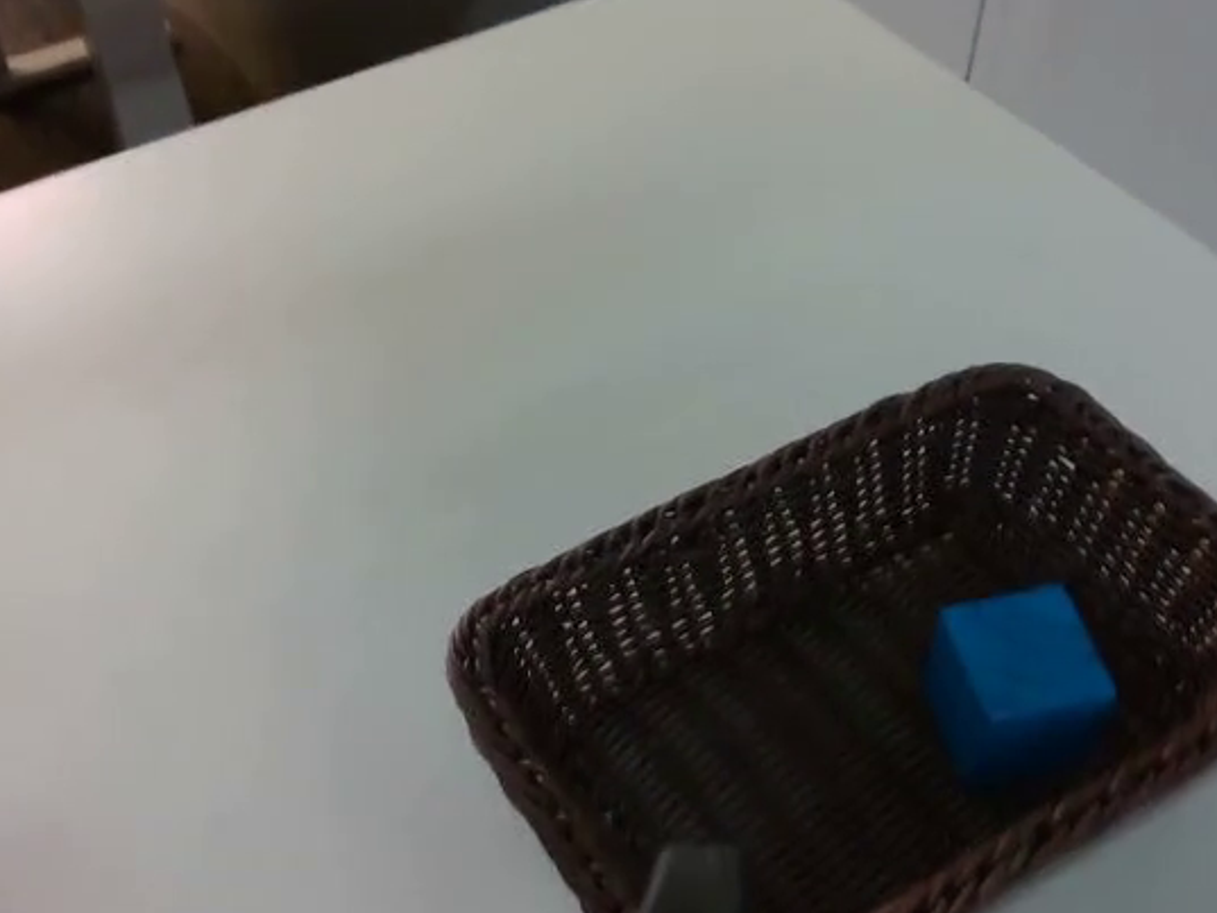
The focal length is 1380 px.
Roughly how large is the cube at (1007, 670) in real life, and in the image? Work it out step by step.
True span ≈ 7.7 cm
Edge pixels: (973, 602), (1061, 778)
Span in pixels = √((1061 - 973)² + (778 - 602)²) = 197 px
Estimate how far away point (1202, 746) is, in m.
0.475
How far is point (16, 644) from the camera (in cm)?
57.1
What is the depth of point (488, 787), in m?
0.534
